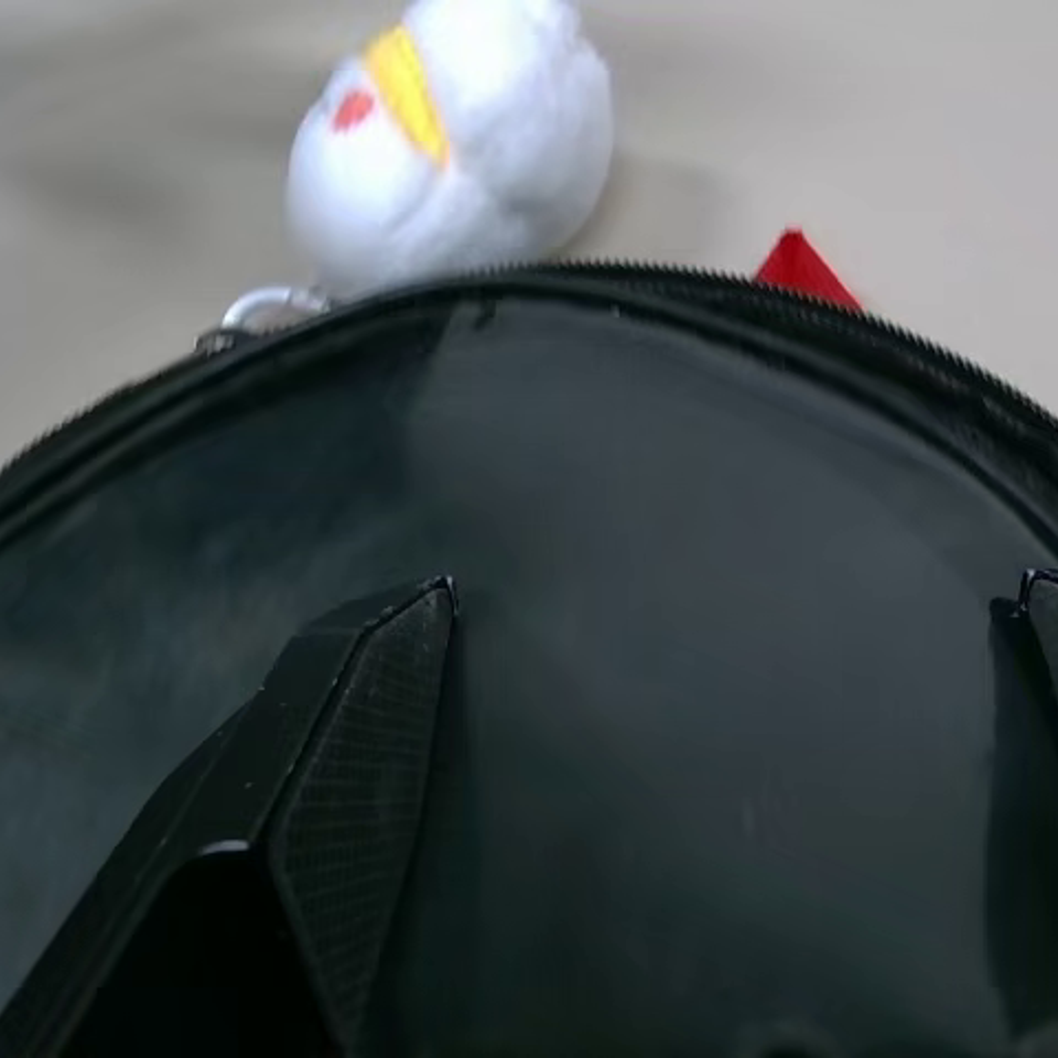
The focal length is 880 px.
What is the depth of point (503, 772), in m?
0.095
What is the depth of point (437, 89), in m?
0.147
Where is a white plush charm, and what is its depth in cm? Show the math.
Pixel: (452, 153)
Opposite edges: (289, 168), (608, 103)
Apparent size = sqrt((608 - 289)^2 + (168 - 103)^2) = 326 px
Actual size: about 5.9 cm
Distance from the camera = focal length * actual size / apparent size = 880 * 5.9 / 326 = 15.9 cm
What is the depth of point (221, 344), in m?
0.131
